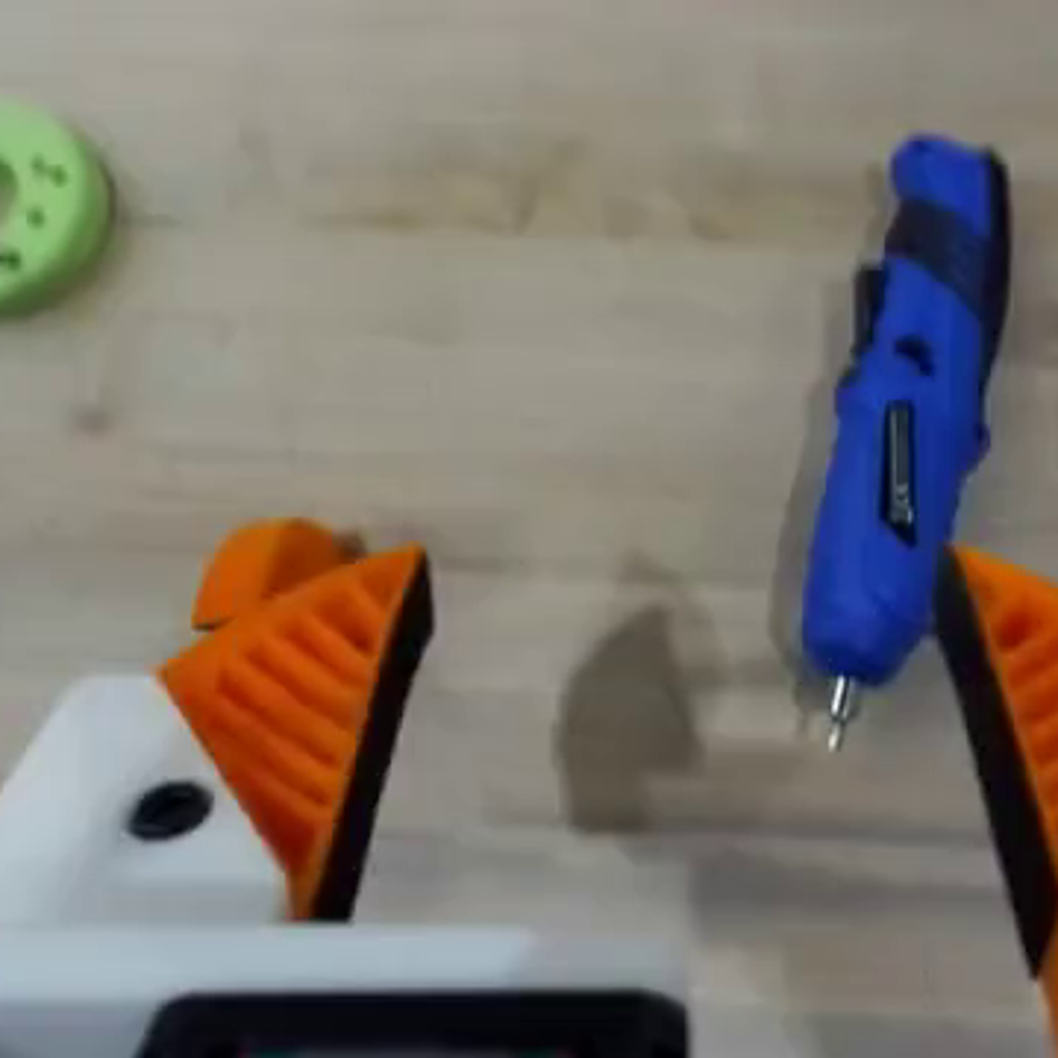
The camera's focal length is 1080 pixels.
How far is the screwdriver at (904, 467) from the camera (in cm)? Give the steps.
Actual size ≈ 19.7 cm
Edge pixels: (869, 685), (956, 145)
Size in pixels = √((956 − 869)² + (685 − 145)²) = 547 px
Distance = focal length × actual size ÷ size in pixels = 1080 × 19.7 ÷ 547 = 38.9 cm
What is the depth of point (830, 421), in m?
0.410
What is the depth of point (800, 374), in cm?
41.4
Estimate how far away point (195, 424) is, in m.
0.415
